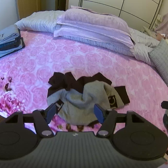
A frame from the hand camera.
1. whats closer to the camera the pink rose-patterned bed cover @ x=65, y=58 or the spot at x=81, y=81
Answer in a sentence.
The spot at x=81, y=81 is closer.
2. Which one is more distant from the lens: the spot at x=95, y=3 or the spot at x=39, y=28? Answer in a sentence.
The spot at x=95, y=3 is further.
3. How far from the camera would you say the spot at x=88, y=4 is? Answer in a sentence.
It's about 156.3 centimeters away.
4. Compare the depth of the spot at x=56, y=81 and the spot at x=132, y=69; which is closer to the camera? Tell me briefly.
Should be the spot at x=56, y=81.
